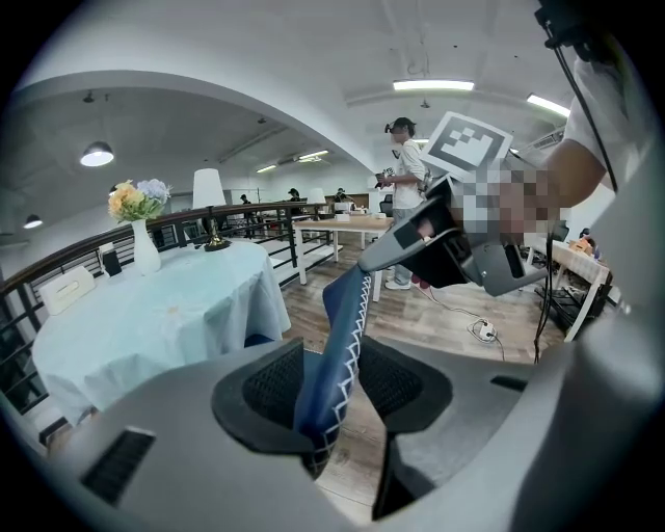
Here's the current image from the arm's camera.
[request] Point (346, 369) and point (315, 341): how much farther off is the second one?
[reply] 98.1 centimeters.
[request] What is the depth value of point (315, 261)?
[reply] 248.7 centimeters.
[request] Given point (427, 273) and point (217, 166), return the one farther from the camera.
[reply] Point (217, 166).
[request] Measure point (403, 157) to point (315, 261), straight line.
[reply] 183.5 centimeters.
